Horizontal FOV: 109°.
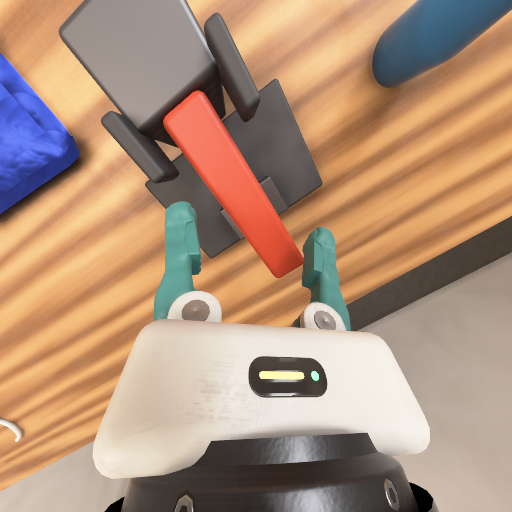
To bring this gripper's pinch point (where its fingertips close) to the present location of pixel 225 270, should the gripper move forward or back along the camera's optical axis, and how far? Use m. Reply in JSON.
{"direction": "forward", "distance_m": 0.161}

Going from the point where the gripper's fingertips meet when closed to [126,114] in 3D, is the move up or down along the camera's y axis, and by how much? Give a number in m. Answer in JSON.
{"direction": "up", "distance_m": 0.059}

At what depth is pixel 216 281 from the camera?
0.951 ft

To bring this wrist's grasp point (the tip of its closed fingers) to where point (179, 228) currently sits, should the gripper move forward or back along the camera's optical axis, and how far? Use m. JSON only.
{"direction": "back", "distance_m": 0.029}

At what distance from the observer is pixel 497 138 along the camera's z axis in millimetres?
242

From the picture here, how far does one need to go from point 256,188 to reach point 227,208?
2.4cm

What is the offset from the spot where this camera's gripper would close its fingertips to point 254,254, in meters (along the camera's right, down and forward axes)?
(-0.001, 0.016, 0.155)

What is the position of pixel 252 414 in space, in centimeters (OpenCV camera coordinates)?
(-0.1, 3.2, 3.6)

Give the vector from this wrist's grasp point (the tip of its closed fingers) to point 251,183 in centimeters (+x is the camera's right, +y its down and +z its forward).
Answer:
(-0.2, -2.9, -0.1)

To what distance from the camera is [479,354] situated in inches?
41.45

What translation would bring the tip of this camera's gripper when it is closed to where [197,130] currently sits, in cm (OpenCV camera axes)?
(-3.2, -5.3, -1.7)

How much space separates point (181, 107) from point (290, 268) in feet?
0.41

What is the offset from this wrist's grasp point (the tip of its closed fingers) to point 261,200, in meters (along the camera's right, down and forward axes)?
(0.005, -0.020, 0.004)

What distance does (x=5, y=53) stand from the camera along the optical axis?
0.533 ft

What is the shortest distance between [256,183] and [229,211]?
26mm

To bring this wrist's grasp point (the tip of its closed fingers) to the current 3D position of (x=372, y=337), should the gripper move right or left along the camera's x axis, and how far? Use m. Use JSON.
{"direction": "right", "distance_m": 0.037}

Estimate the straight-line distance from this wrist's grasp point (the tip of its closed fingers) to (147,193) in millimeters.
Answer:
177

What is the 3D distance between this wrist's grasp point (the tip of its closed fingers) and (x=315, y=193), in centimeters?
16.3

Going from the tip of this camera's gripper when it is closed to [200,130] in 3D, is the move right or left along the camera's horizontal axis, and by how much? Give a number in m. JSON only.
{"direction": "left", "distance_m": 0.031}

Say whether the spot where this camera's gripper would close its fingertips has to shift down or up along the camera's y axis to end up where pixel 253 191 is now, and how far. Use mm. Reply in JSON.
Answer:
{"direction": "up", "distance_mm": 25}
